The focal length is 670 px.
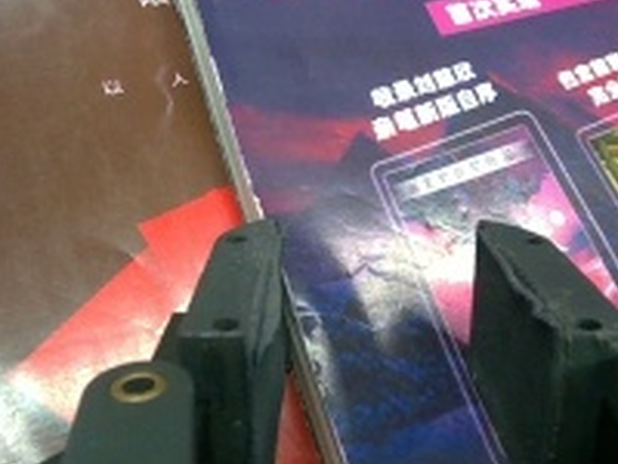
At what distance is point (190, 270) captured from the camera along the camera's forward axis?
112 mm

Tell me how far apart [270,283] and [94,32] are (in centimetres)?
7.9

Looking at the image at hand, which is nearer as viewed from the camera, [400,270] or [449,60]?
[400,270]

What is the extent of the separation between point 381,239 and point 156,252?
3.8cm

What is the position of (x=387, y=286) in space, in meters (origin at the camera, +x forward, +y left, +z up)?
(0.098, -0.012, -0.008)

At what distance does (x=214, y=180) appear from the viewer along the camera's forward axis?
12.2 centimetres

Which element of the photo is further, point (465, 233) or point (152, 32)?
point (152, 32)

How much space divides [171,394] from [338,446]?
3.1cm

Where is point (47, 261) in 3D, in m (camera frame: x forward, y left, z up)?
(0.108, 0.041, -0.005)

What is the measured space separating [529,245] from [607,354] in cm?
2.3

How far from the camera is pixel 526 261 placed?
8.5 centimetres

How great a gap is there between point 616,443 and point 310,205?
53 millimetres

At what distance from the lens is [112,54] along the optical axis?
0.131 metres

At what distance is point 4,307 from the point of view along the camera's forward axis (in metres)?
0.103

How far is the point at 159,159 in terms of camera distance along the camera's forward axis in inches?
4.78

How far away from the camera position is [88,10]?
13.5cm

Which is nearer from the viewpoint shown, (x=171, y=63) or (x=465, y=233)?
(x=465, y=233)

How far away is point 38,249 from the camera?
108mm

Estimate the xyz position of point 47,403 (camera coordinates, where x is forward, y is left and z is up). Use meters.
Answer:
(0.097, 0.037, -0.025)

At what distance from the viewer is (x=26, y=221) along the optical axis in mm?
110

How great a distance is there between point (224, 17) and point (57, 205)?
0.162 ft
